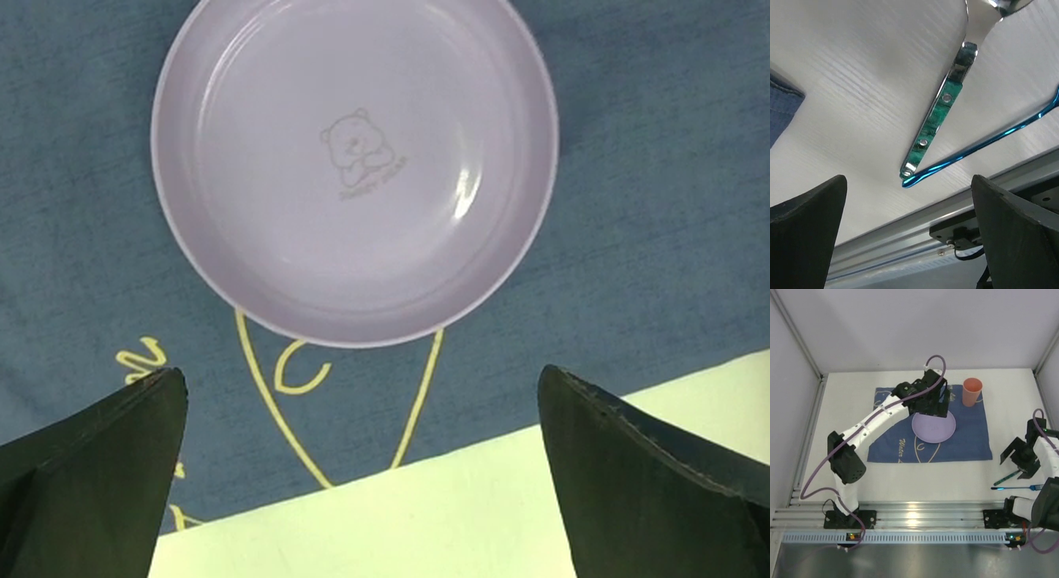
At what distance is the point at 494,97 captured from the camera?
1.069 feet

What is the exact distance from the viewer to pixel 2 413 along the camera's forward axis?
0.328m

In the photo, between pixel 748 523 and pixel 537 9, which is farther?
pixel 537 9

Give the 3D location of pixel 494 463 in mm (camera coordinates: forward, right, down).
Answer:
(369, 65, 104)

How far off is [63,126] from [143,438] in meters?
0.250

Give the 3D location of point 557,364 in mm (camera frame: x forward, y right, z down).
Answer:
(358, 99, 43)

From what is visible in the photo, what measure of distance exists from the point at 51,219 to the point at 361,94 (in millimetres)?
174

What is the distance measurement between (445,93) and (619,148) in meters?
0.100

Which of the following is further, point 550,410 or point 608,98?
point 608,98

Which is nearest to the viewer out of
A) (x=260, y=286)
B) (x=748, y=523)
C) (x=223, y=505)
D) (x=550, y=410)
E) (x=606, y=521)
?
(x=748, y=523)

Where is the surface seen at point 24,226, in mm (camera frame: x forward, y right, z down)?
(314, -189, -32)

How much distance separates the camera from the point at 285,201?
0.325m

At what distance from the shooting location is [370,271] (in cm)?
33.6

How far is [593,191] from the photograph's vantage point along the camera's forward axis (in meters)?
0.344

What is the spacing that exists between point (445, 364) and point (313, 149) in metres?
0.138

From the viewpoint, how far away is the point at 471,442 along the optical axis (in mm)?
361

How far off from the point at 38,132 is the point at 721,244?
375mm

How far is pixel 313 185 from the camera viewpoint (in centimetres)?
32.6

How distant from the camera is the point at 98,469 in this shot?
0.324ft

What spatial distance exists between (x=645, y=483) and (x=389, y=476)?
0.932ft

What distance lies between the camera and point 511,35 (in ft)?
1.012

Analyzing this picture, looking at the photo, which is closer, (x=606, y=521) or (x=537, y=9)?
(x=606, y=521)

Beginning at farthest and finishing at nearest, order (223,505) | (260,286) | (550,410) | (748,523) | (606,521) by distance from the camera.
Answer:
(223,505), (260,286), (550,410), (606,521), (748,523)
